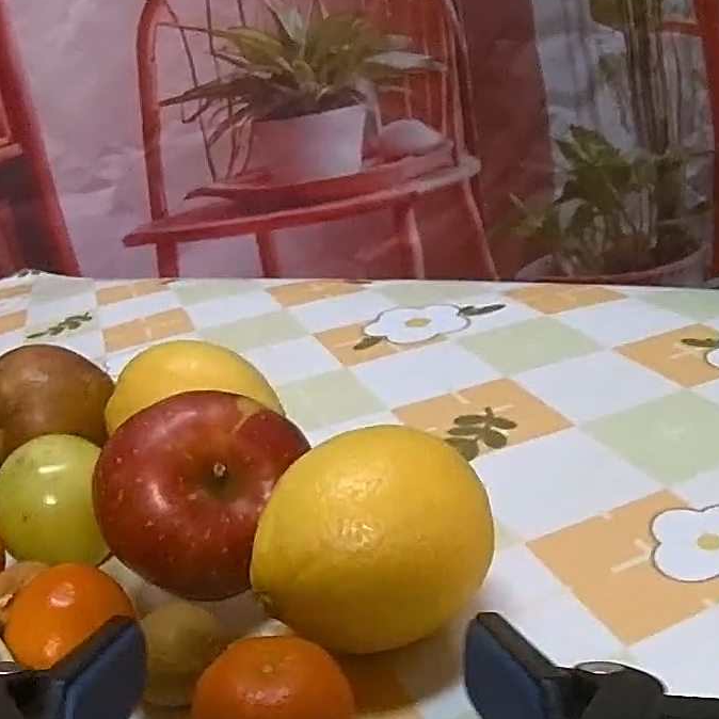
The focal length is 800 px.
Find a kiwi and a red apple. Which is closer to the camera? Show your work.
Kiwi: pixel (180, 653), depth: about 19.5 cm
Red apple: pixel (202, 493), depth: about 21.9 cm
Compare the depths: 19.5 < 21.9
Closer to the camera: kiwi
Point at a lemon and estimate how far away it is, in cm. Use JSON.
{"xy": [372, 541], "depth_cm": 18.2}
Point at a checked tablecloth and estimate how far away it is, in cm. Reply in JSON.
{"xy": [714, 445], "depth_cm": 26.1}
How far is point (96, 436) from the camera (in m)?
0.292
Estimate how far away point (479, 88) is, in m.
0.937
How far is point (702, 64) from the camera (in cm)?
96.8
